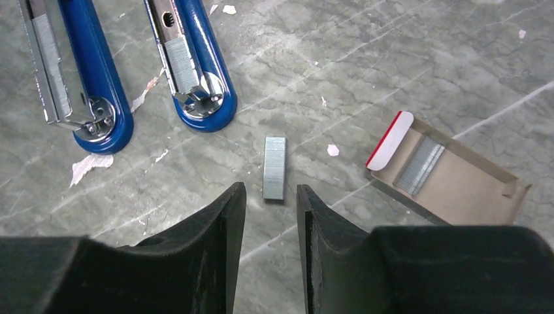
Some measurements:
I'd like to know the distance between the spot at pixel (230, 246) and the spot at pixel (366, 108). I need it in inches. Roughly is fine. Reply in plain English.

The 3D distance between the spot at pixel (230, 246) and the spot at pixel (366, 108) comes to 4 in.

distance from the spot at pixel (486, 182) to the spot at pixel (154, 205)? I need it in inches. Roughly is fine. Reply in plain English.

The segment joining the spot at pixel (486, 182) and the spot at pixel (154, 205) has a length of 8 in.

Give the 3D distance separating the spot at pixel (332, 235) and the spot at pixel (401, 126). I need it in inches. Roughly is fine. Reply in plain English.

From the spot at pixel (332, 235) to the spot at pixel (401, 126) it is 4 in.

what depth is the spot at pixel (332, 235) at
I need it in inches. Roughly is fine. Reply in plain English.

The spot at pixel (332, 235) appears at a camera distance of 3 in.

